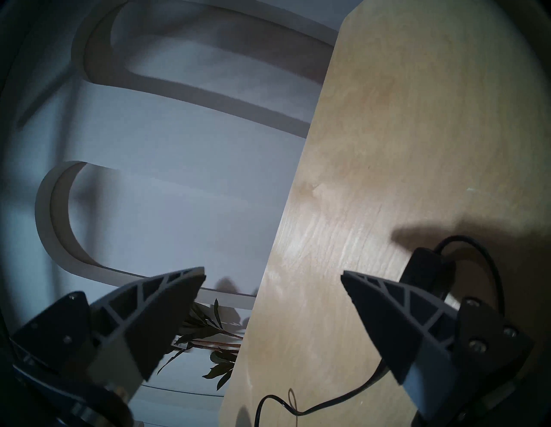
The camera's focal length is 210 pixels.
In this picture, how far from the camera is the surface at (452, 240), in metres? 0.108 m
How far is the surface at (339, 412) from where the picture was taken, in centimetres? 15.3 cm
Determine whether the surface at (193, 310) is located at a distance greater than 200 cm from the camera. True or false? False
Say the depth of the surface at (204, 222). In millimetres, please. 1523 mm
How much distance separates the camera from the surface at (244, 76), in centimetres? 140.7 cm
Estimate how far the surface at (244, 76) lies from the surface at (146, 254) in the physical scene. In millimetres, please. 1486 mm
